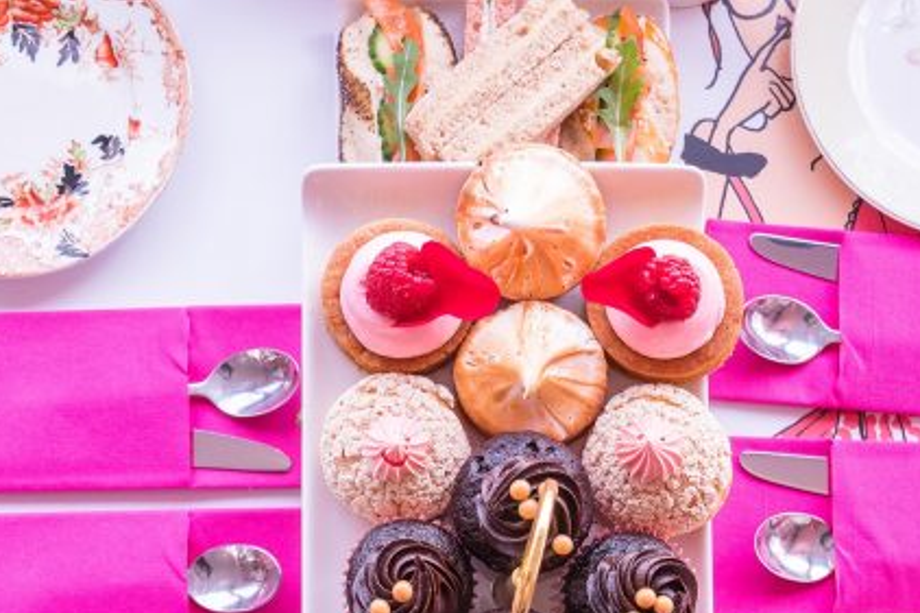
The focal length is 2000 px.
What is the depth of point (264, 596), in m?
0.928
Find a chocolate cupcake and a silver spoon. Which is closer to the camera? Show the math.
Chocolate cupcake: pixel (515, 500), depth ≈ 74.5 cm
Silver spoon: pixel (249, 382), depth ≈ 93.5 cm
Compare the depths: 74.5 < 93.5
Closer to the camera: chocolate cupcake
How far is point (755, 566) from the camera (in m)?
0.944
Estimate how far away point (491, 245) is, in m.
0.786
